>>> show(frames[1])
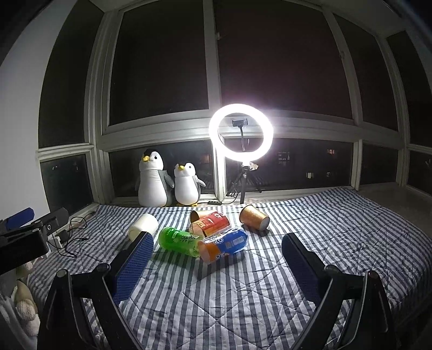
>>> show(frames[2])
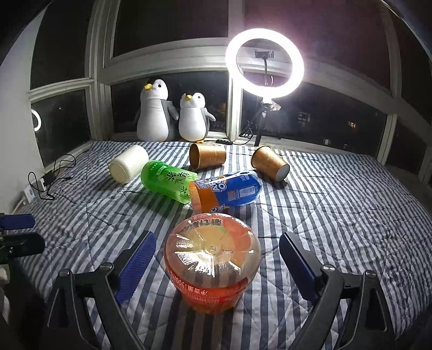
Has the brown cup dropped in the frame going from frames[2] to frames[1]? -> Yes.
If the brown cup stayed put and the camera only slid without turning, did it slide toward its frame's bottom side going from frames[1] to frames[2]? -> Yes.
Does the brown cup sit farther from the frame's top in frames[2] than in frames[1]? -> No.
